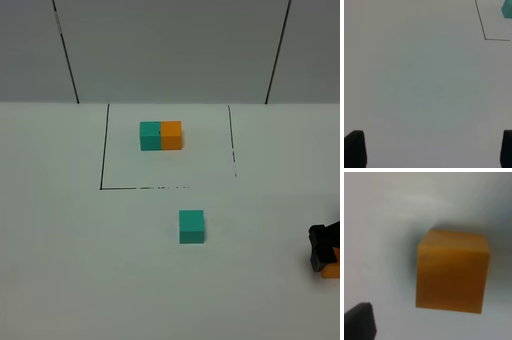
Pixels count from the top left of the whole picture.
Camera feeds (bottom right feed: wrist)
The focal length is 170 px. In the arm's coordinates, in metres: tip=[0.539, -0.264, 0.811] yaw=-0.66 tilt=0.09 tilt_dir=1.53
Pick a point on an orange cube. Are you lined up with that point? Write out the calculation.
Orange cube: at (452, 273)
Spot straight below the gripper: (459, 303)
Error right in the picture ≈ -0.007 m
Error up in the picture ≈ 0.021 m
Picture right, in the arm's axes = (cos(yaw), sin(yaw)) = (cos(-0.66), sin(-0.66)) = (0.790, -0.613)
Picture up, in the arm's axes = (-sin(yaw), cos(yaw)) = (0.613, 0.790)
Move = error right × picture right + error up × picture up = -0.007 × (0.790, -0.613) + 0.021 × (0.613, 0.790) = (0.007, 0.021) m
Target = tip + move = (0.539, -0.264) + (0.007, 0.021) = (0.546, -0.243) m
Length of the move = √(0.007² + 0.021²) = 0.022 m
Lined up (within 0.02 m)? 0.022 ≥ 0.02, so no
